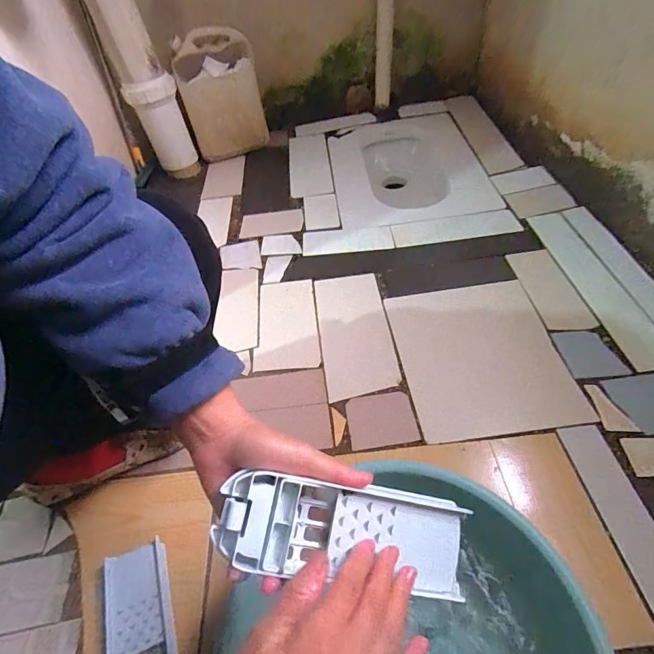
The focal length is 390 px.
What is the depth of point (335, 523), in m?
0.274
